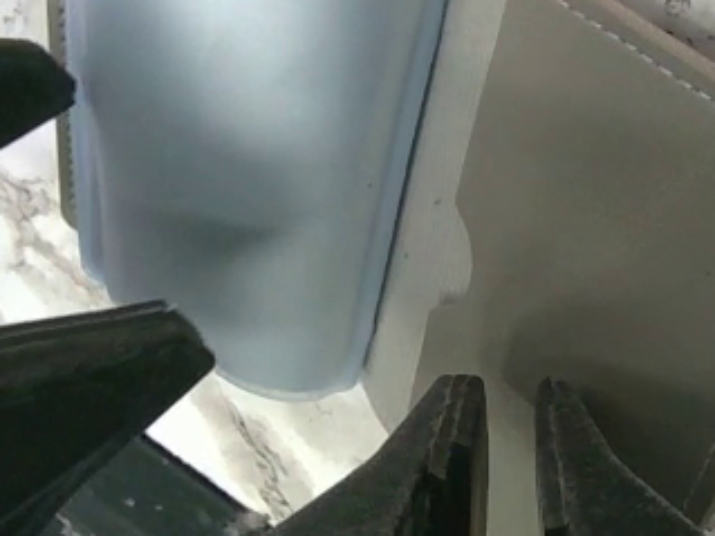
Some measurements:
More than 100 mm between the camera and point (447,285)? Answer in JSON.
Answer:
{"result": true}
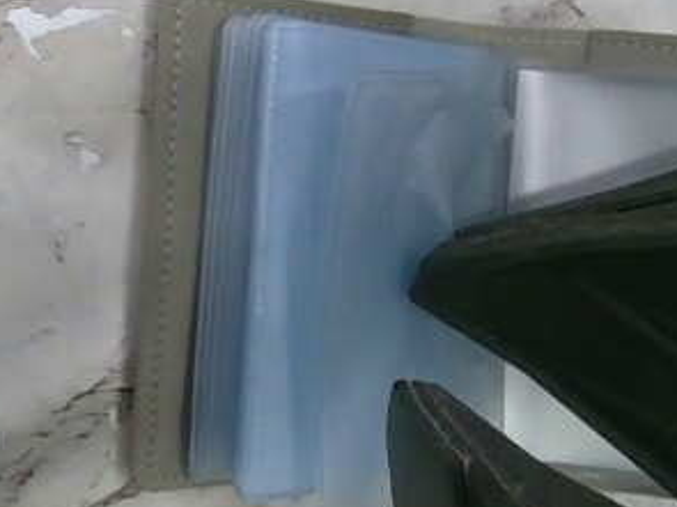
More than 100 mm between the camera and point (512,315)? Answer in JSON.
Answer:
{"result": true}
